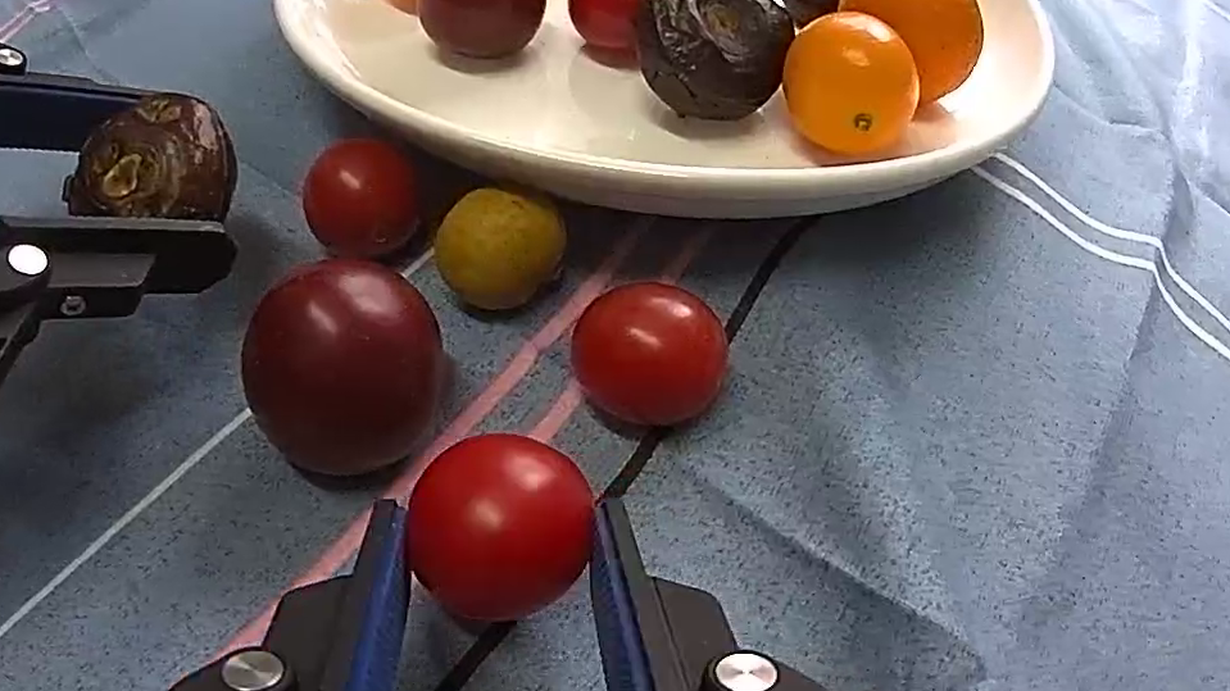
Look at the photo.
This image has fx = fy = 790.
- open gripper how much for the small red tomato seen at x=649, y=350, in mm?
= 30
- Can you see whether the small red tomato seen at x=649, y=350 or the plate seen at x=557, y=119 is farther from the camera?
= plate
